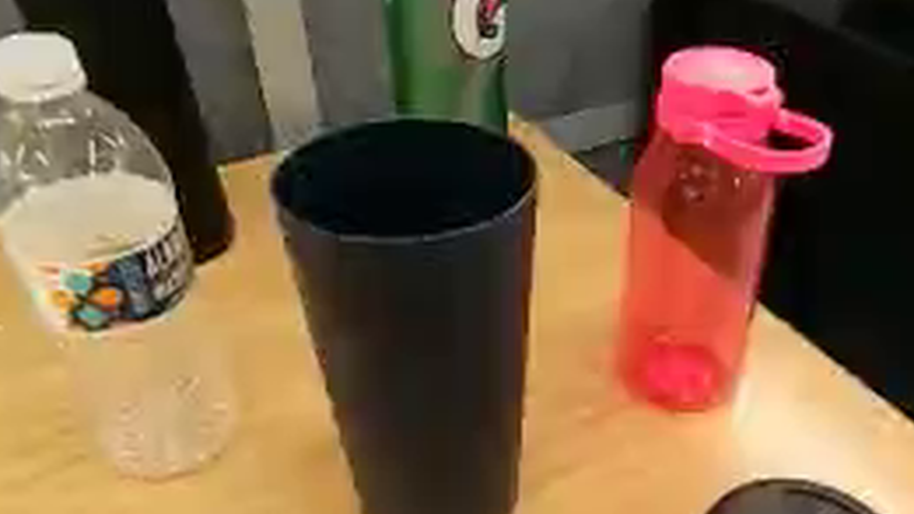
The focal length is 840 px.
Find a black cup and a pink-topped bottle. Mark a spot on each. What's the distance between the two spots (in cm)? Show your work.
Black cup: at (407, 215), depth ≈ 32.7 cm
Pink-topped bottle: at (726, 138), depth ≈ 33.6 cm
Gap across the image ≈ 13.1 cm
Depth gap = 33.6 − 32.7 = 0.9 cm
Straight-line distance = √(gap across the image² + depth gap²) = √(13.1² + 0.9²) = 13.1 cm
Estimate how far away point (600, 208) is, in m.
0.592
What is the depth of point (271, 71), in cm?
63.5
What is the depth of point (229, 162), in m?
0.662
